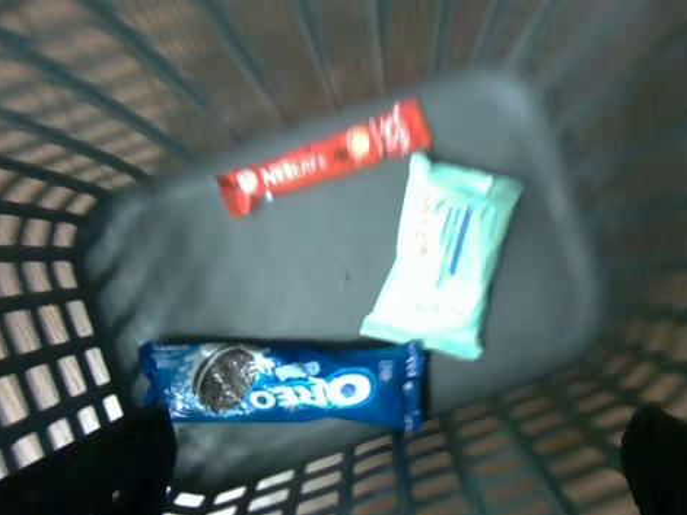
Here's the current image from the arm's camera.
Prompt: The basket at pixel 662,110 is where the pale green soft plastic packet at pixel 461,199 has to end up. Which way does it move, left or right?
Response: Right.

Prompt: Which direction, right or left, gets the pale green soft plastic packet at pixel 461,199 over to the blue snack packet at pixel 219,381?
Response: Left.

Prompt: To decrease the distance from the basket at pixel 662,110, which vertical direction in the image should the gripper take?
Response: Up.

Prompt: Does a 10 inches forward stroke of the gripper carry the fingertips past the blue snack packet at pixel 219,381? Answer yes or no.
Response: Yes.

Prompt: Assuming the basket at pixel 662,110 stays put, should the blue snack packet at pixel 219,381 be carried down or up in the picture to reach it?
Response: Up.

